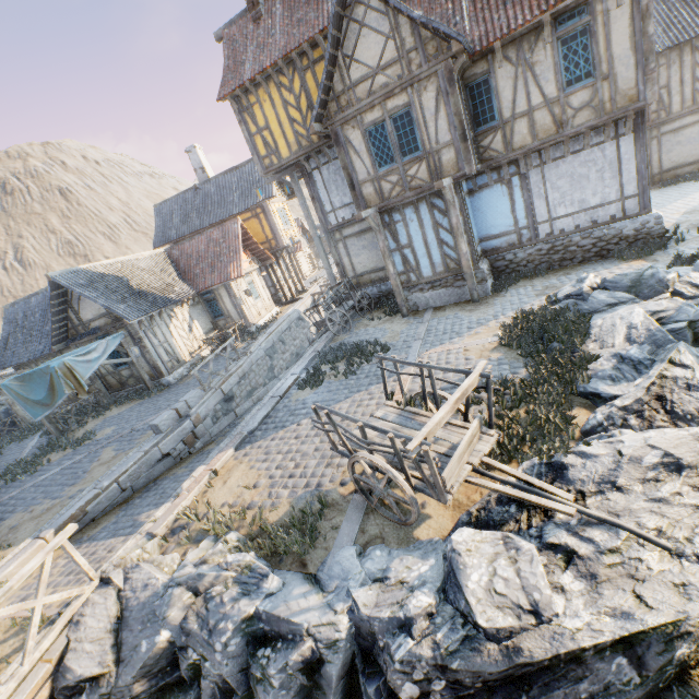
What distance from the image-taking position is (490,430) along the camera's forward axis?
16.0 feet

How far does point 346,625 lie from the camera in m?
3.85

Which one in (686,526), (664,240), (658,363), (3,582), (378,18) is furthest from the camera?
(664,240)

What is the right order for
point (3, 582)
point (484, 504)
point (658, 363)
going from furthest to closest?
1. point (3, 582)
2. point (658, 363)
3. point (484, 504)

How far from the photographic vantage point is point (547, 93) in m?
10.1

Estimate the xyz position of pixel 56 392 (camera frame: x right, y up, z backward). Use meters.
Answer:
(-11.29, -1.66, -13.45)

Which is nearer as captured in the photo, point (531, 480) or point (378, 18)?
point (531, 480)

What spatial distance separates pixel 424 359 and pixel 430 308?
4165 mm

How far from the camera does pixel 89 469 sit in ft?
35.9

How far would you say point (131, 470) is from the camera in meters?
9.80

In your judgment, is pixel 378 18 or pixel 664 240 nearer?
pixel 378 18

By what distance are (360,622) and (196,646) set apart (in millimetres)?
2365

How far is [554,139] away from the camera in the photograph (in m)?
10.4

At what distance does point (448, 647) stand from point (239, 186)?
26.2 meters

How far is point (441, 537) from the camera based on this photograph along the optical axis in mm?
4535

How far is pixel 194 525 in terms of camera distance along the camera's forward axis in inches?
258

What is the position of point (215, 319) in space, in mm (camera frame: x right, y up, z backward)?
(-8045, 1806, -21016)

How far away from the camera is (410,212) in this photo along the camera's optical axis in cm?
1210

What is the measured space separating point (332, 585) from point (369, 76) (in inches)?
506

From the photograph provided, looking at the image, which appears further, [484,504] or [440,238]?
[440,238]

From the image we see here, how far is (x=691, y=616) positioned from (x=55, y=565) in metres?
10.2

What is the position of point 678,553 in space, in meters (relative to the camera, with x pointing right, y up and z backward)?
(3.05, -1.88, -3.23)

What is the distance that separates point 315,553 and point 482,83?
1305 cm
